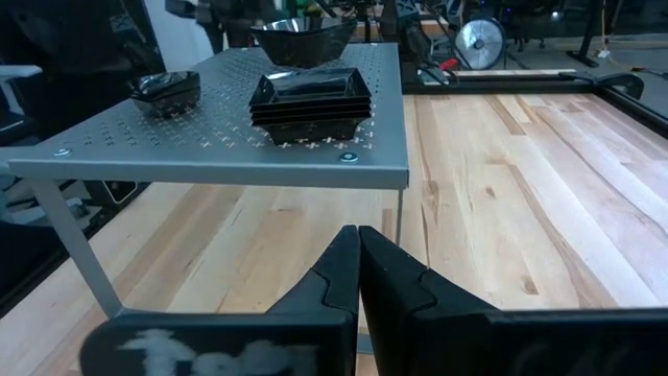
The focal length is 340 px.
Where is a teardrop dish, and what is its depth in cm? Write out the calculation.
Position in the image: (167, 89)
Opposite edges: (132, 97), (200, 92)
Span in pixels = sqrt((200 - 132)^2 + (97 - 92)^2) = 68 px
Physical span: about 4.6 cm
Depth = focal length * physical span / span in pixels = 340 * 4.6 / 68 = 23.0 cm
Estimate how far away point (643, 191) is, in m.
0.40
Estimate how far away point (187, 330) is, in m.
0.04
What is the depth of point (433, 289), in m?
0.07
